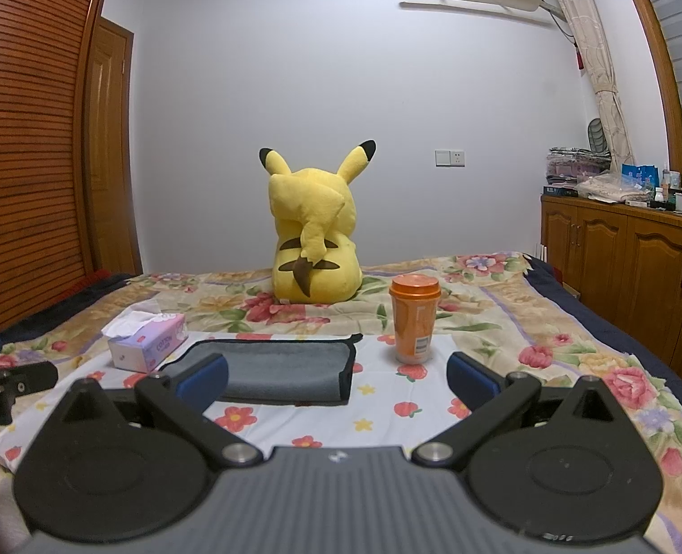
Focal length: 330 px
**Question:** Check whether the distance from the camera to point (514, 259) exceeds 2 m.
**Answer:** No.

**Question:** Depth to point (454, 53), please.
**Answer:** 1.55 m.

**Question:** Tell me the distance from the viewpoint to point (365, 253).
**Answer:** 1.92 m.

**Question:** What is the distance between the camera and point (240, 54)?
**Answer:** 1.62 m.

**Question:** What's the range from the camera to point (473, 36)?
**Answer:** 1.50 m.

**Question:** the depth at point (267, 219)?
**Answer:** 1.89 m.

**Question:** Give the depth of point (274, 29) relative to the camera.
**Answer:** 1.57 m.

